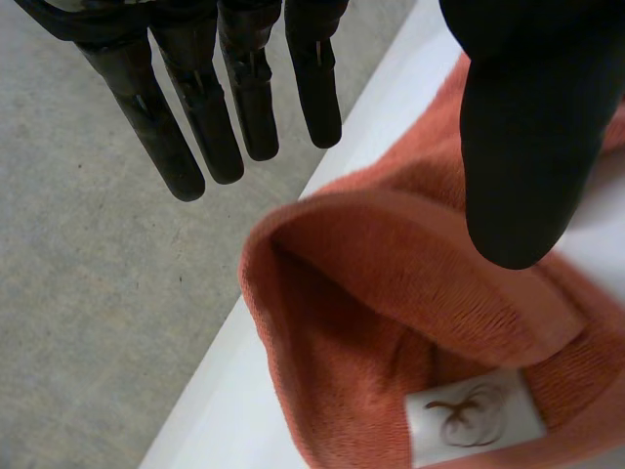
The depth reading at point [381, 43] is 77.6 centimeters.
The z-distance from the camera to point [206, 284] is 64.4 centimeters.
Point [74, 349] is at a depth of 57.2 centimeters.
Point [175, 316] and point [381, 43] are 65.6 centimeters apart.
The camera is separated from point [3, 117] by 54.4 centimeters.
